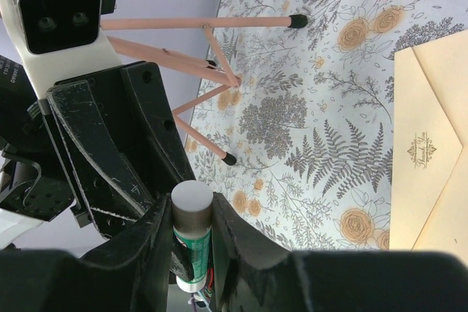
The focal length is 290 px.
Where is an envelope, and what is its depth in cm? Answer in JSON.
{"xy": [432, 223], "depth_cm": 26.8}
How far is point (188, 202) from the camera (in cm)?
13.1
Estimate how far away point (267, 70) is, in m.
0.501
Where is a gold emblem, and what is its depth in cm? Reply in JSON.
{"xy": [422, 149], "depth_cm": 28.2}
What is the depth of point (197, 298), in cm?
59.5
